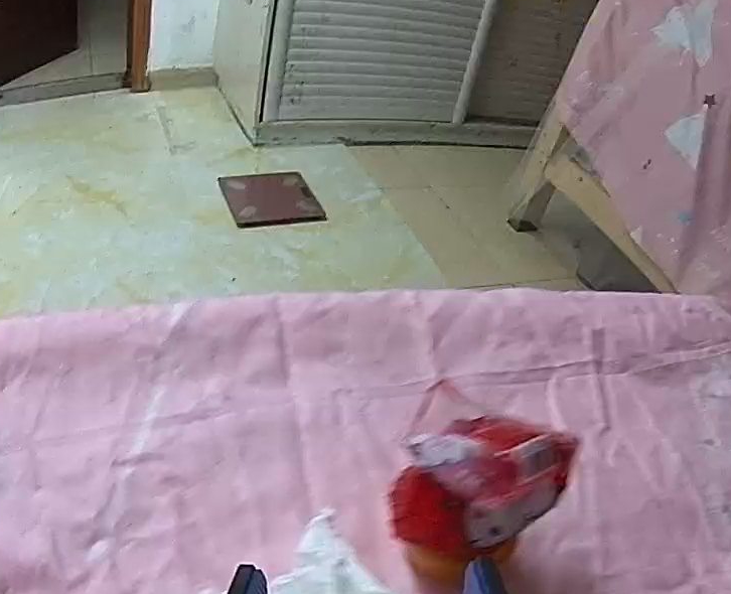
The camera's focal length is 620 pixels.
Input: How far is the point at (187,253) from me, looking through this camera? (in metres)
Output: ~1.52 metres
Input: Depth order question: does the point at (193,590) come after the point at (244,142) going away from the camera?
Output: No
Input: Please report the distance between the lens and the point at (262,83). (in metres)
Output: ~1.88 metres
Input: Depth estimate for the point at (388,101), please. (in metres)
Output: ~2.10 metres
